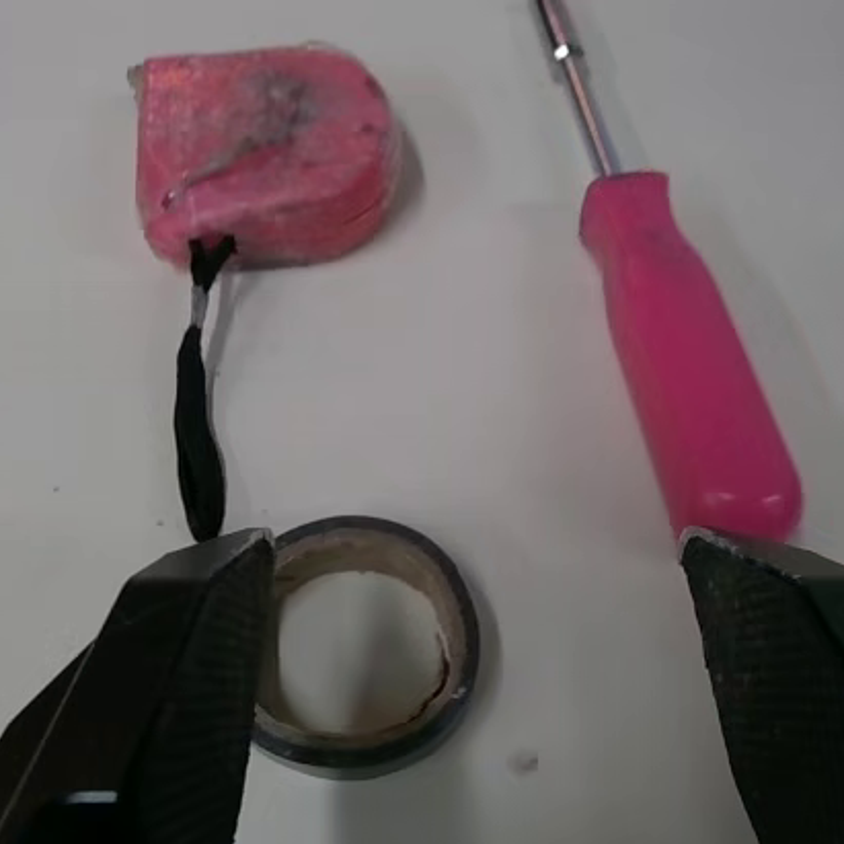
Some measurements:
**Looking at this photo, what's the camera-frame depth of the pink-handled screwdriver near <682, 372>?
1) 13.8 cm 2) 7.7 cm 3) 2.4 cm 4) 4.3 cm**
1

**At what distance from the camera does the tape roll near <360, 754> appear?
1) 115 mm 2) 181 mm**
1

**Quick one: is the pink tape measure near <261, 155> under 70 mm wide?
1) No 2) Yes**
2

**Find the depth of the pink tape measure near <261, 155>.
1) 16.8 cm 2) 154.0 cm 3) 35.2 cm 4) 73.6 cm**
1

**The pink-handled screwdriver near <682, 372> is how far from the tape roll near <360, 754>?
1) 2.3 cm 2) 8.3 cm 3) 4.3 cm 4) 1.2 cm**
2

